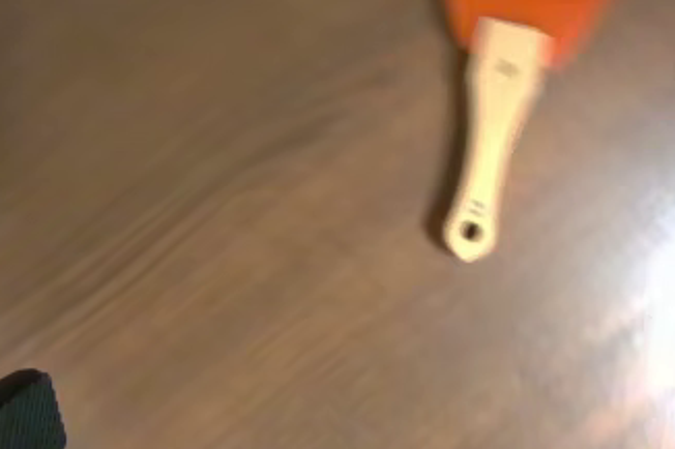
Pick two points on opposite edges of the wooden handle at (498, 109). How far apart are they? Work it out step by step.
True span ≈ 12.8 cm
Edge pixels: (467, 259), (516, 26)
Span in the image = √((516 - 467)² + (259 - 26)²) = 238 px
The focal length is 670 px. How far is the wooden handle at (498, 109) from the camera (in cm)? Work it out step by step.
Distance from the camera = focal length · true span / span in the image = 670 · 12.8 / 238 = 36.0 cm
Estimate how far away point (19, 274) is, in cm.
36.9
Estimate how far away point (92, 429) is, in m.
0.371
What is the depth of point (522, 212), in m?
0.378
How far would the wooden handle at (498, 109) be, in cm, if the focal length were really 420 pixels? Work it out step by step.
Distance from the camera = focal length · true span / span in the image = 420 · 12.8 / 238 = 22.6 cm
